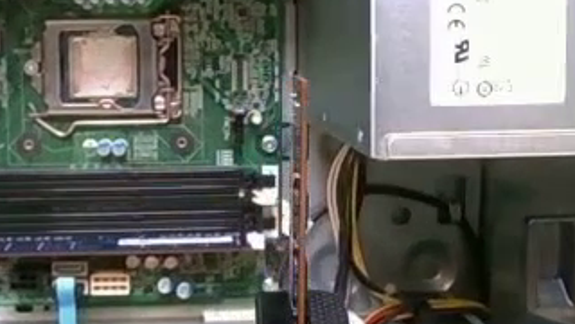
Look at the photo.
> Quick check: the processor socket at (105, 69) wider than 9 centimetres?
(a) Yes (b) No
b
